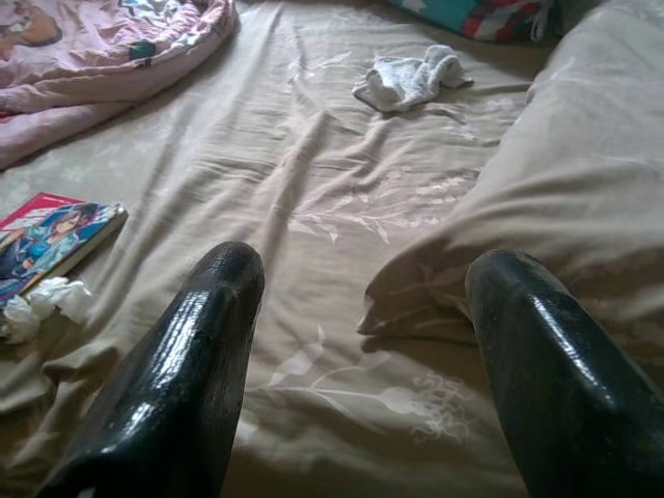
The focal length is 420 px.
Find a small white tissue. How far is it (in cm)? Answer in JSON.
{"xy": [63, 295], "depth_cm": 39.7}
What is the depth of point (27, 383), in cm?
37.2
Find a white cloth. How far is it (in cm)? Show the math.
Pixel: (397, 83)
Edges: (360, 98), (456, 56)
Apparent size = √((456 − 360)² + (98 − 56)²) = 105 px
Actual size ≈ 16.7 cm
Depth = focal length × actual size ÷ apparent size = 420 × 16.7 ÷ 105 = 66.8 cm
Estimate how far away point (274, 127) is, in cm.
63.1
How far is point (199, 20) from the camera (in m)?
0.808
